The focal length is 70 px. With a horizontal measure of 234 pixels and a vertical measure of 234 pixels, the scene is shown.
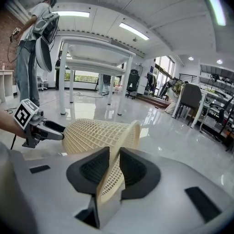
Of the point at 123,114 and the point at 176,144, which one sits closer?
the point at 176,144

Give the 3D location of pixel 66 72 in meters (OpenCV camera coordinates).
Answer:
(-2.539, -2.253, 2.624)

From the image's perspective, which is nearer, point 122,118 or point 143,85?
point 122,118

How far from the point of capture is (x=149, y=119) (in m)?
1.003

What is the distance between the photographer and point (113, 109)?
109.9 centimetres

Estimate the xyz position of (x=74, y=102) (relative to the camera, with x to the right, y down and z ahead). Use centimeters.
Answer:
(-75.7, -26.3, 109.8)

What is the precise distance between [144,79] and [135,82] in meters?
1.559

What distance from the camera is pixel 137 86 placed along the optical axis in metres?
2.958

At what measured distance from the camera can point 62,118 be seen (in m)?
0.570

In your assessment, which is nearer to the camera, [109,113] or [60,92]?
[60,92]

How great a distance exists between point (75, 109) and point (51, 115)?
301 millimetres

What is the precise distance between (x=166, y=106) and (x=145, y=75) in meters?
2.668

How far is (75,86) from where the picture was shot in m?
2.932

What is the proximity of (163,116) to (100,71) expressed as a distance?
4.911ft

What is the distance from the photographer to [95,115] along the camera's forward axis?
30.35 inches

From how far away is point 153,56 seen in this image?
295.2cm

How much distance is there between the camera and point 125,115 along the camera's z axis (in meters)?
0.979

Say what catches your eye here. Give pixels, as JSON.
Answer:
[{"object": "white table", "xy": [93, 49]}]
